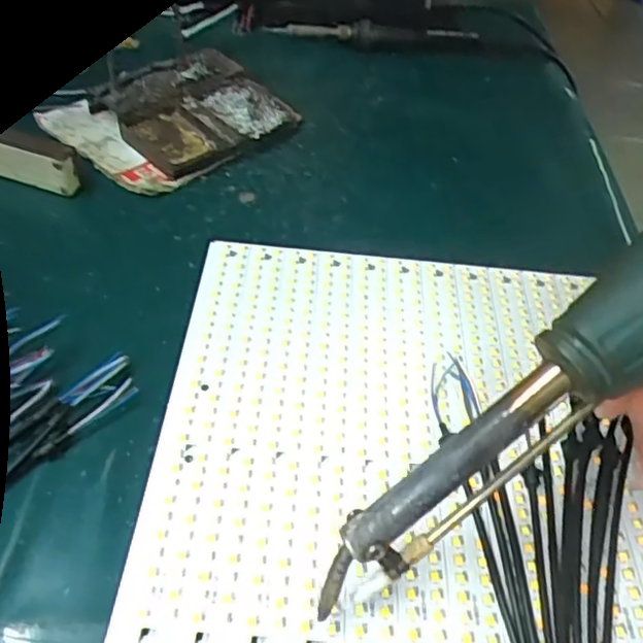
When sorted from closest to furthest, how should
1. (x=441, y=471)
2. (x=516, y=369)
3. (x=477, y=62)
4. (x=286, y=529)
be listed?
(x=441, y=471) → (x=286, y=529) → (x=516, y=369) → (x=477, y=62)

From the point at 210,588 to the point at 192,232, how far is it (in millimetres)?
232

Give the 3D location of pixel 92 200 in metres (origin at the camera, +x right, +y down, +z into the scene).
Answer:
(-0.146, -0.077, 0.412)

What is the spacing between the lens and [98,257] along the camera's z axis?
1.223 feet

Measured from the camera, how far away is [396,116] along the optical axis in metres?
0.518

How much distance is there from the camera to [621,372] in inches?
7.38

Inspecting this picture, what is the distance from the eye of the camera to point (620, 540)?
0.247 meters

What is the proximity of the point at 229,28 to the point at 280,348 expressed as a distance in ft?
1.294

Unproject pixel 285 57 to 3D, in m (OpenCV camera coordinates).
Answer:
(-0.030, -0.227, 0.555)

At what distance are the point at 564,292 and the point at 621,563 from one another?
0.144 metres

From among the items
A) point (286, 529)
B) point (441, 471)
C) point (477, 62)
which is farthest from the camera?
point (477, 62)

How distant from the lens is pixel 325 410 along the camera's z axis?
0.908 ft

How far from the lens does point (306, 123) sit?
489mm

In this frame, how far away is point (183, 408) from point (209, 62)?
1.047ft

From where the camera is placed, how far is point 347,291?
1.070 feet

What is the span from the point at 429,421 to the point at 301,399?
56 mm

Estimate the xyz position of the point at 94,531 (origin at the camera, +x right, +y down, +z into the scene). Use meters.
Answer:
(-0.094, 0.087, 0.269)

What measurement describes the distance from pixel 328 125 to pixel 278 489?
0.326 m

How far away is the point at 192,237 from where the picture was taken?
39.4 cm

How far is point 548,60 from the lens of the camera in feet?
1.886

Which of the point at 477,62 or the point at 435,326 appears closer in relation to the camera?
the point at 435,326

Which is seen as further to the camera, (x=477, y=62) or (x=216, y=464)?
(x=477, y=62)
